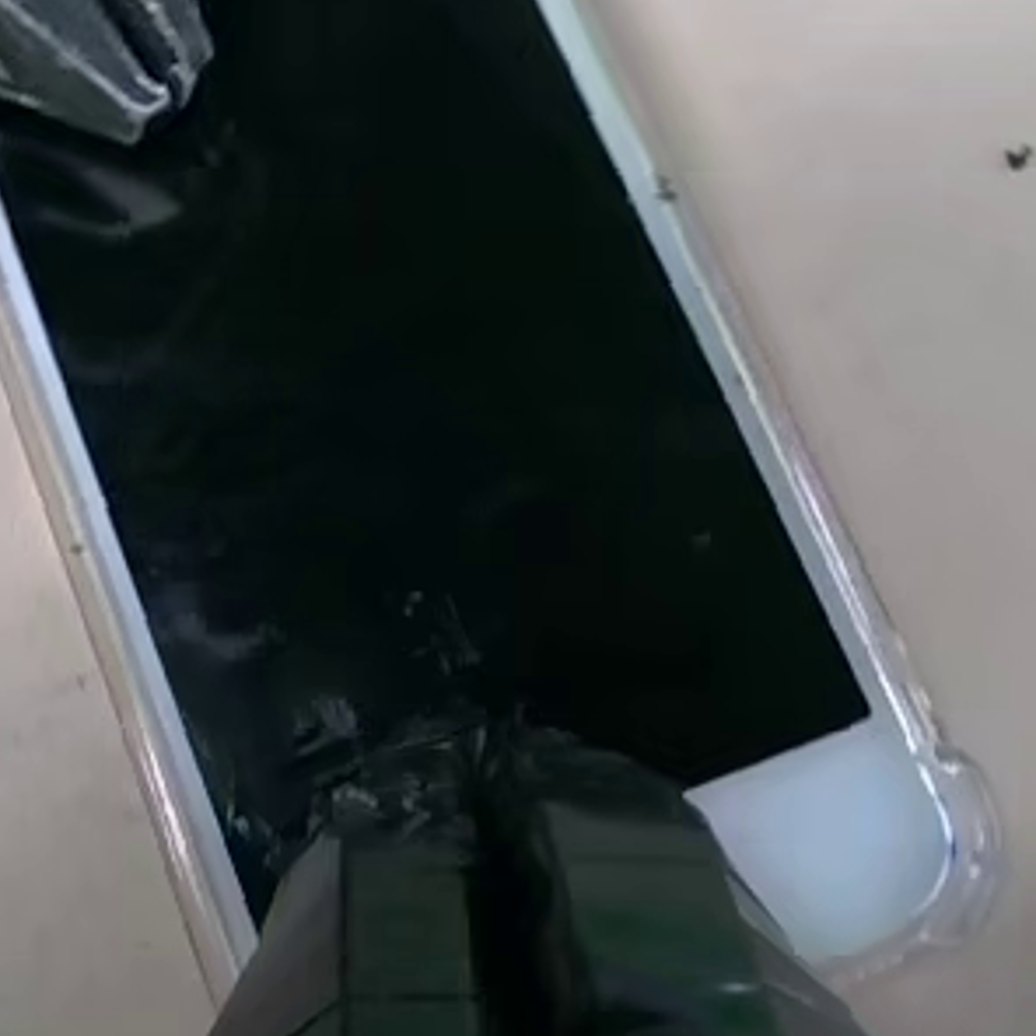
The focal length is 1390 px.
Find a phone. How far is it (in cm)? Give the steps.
Pixel: (404, 428)
Edges: (68, 550), (738, 322)
Span in pixels = √((738 - 68)² + (550 - 322)²) = 708 px
Real span ≈ 5.7 cm
Distance = focal length · real span / span in pixels = 1390 · 5.7 / 708 = 11.2 cm
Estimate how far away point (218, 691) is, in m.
0.108
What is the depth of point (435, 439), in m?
0.110
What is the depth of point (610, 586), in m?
0.107
